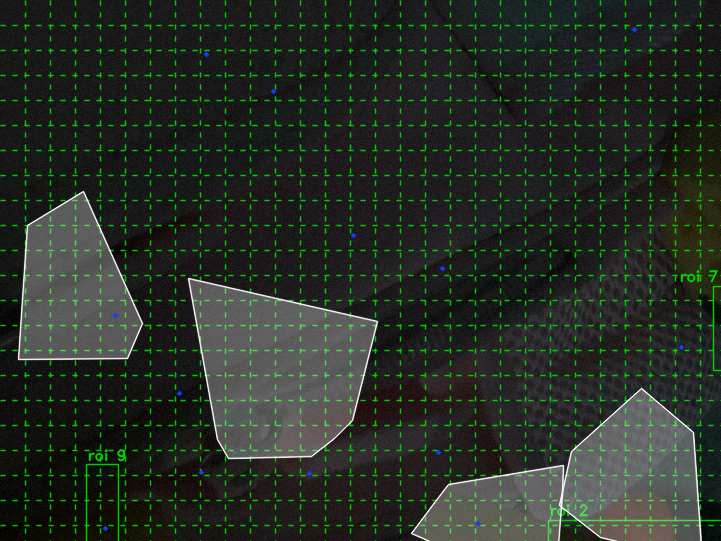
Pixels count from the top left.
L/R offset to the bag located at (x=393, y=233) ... right by 0.6 inches
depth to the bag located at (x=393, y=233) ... 3.5 inches
